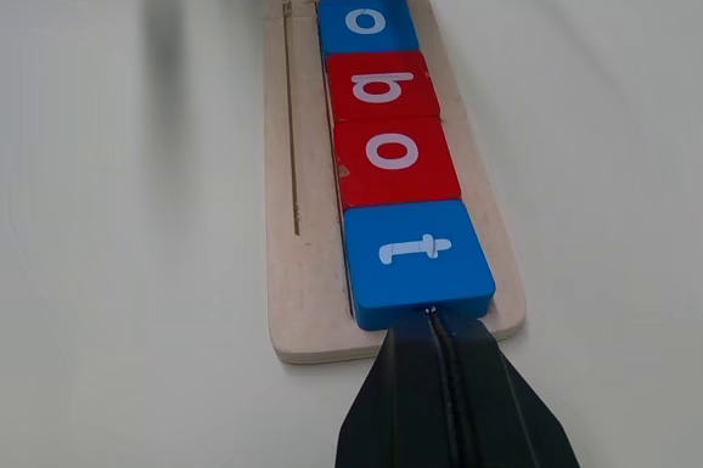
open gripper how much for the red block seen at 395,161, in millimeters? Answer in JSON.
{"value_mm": 31}
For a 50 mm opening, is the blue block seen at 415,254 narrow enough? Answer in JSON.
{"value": true}
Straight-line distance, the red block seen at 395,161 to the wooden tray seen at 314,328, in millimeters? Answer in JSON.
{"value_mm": 52}
